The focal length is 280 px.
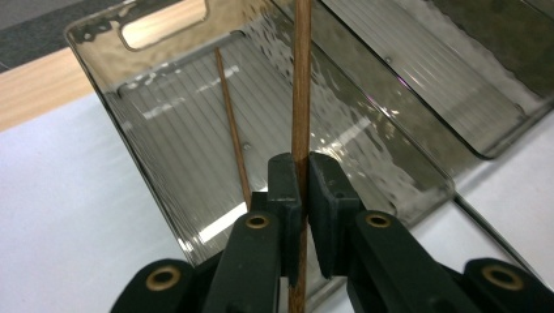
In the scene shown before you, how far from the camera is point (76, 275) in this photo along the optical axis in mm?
214

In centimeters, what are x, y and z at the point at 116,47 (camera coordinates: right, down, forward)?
(-14.4, -9.8, 25.3)

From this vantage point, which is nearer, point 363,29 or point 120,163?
point 120,163

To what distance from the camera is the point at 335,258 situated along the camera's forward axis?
0.075 metres

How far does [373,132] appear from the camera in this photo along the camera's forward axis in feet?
0.701

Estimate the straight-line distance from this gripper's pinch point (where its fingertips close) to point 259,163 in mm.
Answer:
143

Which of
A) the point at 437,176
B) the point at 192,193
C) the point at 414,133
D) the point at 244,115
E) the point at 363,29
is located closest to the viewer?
the point at 437,176

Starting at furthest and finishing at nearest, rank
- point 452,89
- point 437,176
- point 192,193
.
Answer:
point 452,89
point 192,193
point 437,176

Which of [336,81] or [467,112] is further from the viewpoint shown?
[467,112]

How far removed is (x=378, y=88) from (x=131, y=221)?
0.742 feet

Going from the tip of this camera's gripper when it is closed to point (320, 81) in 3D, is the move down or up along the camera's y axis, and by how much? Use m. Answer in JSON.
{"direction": "up", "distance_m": 0.070}

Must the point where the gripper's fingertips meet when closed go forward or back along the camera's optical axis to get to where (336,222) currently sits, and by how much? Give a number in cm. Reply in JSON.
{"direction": "back", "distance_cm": 4.0}

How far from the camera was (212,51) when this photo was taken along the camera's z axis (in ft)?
1.000

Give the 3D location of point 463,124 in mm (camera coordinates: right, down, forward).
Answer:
(184, -32, 279)

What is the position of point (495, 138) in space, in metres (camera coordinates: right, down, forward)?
(0.213, -0.018, 0.273)

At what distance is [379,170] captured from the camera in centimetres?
23.6

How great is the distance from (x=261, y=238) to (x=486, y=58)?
0.341 meters

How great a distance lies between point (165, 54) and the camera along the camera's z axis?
0.287 metres

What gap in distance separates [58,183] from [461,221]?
349mm

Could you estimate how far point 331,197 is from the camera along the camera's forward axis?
7.5 cm

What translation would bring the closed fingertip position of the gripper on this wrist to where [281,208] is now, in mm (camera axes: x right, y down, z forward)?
(-8, 6, -40)

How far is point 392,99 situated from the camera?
0.217 m

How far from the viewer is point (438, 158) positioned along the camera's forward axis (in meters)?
0.212

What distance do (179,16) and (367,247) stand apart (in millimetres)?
283

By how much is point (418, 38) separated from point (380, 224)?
32.7 cm

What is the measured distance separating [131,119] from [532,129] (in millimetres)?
392

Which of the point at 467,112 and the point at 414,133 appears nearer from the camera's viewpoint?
the point at 414,133
